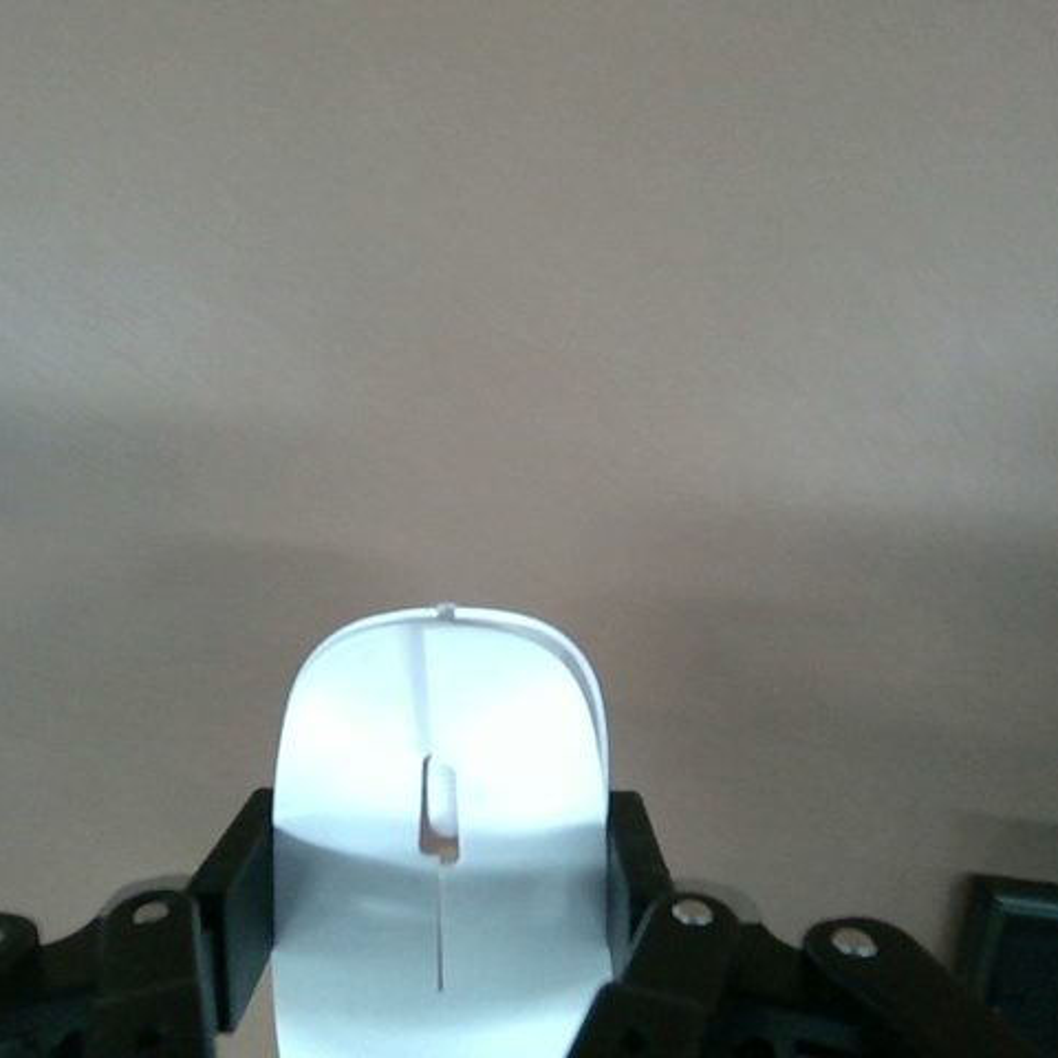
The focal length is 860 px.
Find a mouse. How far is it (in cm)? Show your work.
Position in the image: (439, 805)
Opposite edges: (274, 830), (605, 830)
Size in pixels = 605 − 274 = 331 px
True size ≈ 5.3 cm
Depth = focal length × true size ÷ size in pixels = 860 × 5.3 ÷ 331 = 13.8 cm
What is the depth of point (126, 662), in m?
0.275
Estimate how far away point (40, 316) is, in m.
0.264
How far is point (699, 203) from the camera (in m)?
0.250
